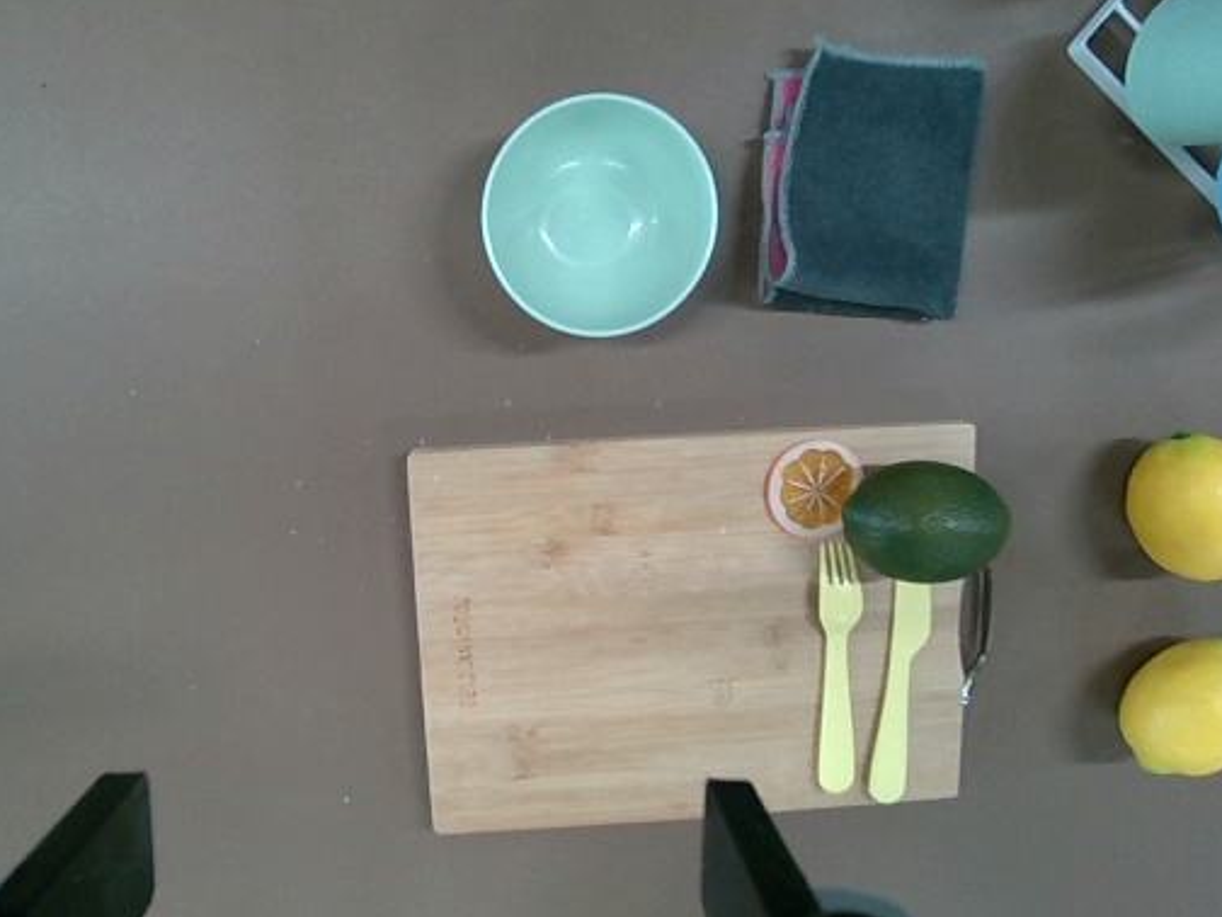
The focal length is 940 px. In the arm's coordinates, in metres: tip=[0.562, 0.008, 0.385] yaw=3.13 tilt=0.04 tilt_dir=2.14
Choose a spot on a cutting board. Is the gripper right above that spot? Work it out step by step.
Cutting board: at (619, 631)
Going straight down, the gripper lands at: (458, 467)
Gap right in the picture: about 0.093 m
Gap up in the picture: about -0.100 m
Picture right, in the arm's axes = (cos(yaw), sin(yaw)) = (cos(3.13), sin(3.13)) = (-1.000, 0.012)
Picture up, in the arm's axes = (-sin(yaw), cos(yaw)) = (-0.012, -1.000)
Move = gap right * picture right + gap up * picture up = 0.093 * (-1.000, 0.012) + (-0.100) * (-0.012, -1.000) = (-0.092, 0.101) m
New position = tip + move = (0.562, 0.008) + (-0.092, 0.101) = (0.470, 0.109) m
Distance to move = sqrt((-0.092)^2 + 0.101^2) = 0.137 m
Lined up (within 0.02 m)? 0.137 >= 0.02, so no
